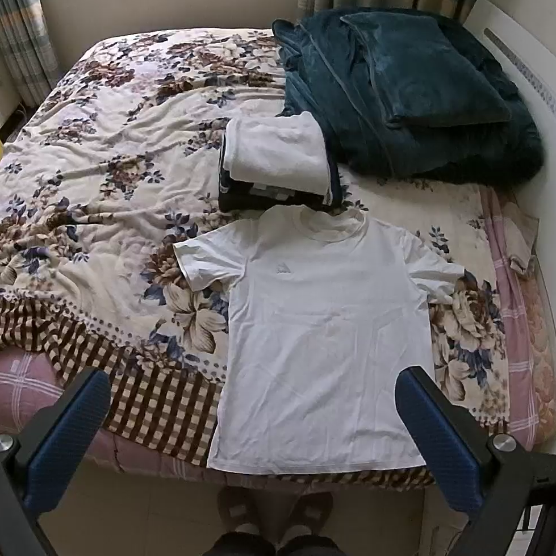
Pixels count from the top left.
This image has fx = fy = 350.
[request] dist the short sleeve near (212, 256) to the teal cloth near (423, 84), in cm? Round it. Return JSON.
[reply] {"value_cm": 65}
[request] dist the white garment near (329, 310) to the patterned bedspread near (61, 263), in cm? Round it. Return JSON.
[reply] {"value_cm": 55}
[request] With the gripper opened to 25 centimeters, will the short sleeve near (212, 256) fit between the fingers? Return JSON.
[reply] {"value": true}
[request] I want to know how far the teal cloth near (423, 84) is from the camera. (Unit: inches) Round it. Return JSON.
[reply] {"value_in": 27}
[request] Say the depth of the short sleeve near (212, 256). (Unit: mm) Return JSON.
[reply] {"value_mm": 667}
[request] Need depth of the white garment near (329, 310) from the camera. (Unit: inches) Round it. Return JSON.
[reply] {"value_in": 24}
